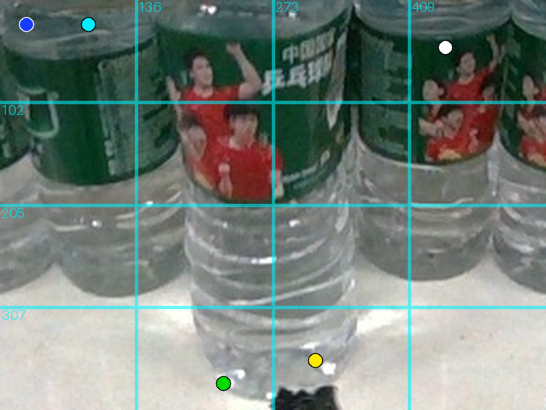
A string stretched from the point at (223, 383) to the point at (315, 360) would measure 4 centimeters.
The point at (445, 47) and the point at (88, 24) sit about 13 centimeters from each other.
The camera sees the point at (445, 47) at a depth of 31 centimeters.
